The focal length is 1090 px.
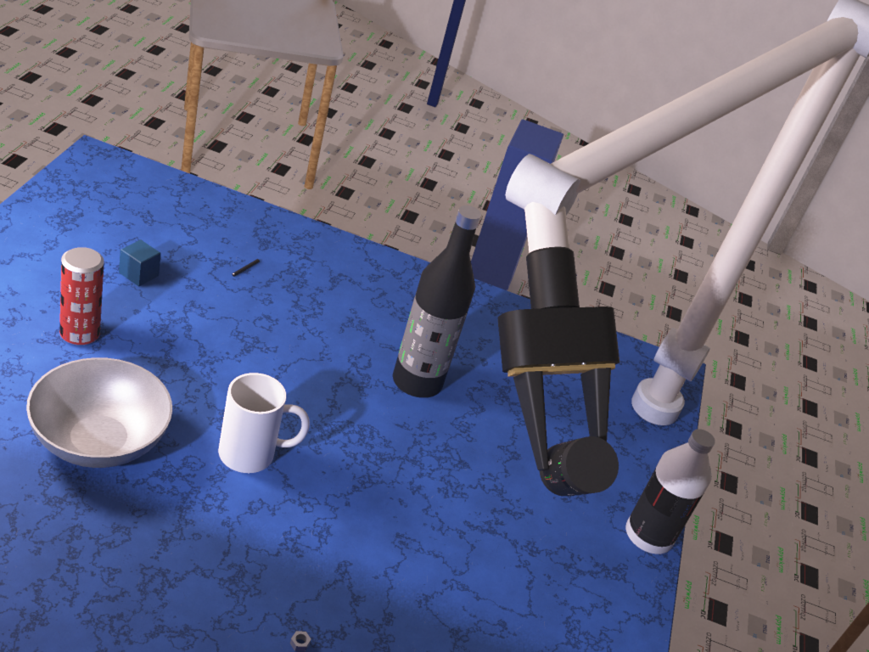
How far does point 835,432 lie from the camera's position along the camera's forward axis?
3.131 m

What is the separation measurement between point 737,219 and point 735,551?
1.421m

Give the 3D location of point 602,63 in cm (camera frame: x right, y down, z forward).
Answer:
(60.7, -94.6, 394.1)

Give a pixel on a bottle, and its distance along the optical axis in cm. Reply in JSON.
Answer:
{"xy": [580, 467], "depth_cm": 107.8}

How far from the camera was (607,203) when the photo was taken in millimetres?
3807

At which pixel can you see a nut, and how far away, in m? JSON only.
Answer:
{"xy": [302, 637], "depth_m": 1.223}

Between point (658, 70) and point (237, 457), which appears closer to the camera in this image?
point (237, 457)

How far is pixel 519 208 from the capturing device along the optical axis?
9.843 feet

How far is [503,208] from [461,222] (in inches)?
63.86

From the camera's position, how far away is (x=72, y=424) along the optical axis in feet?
4.523

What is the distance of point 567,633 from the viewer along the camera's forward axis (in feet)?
4.325

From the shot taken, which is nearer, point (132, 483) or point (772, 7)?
point (132, 483)

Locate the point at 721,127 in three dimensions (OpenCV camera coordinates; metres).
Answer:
(0.991, -0.684, 3.776)

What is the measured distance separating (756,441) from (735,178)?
1.170 meters

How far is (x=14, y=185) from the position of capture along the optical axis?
310.4cm

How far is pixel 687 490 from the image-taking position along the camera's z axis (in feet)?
4.498

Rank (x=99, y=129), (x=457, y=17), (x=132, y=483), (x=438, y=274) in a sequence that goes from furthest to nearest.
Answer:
1. (x=457, y=17)
2. (x=99, y=129)
3. (x=438, y=274)
4. (x=132, y=483)

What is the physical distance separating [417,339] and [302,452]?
0.223 m

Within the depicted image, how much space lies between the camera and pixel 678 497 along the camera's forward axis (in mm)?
1381
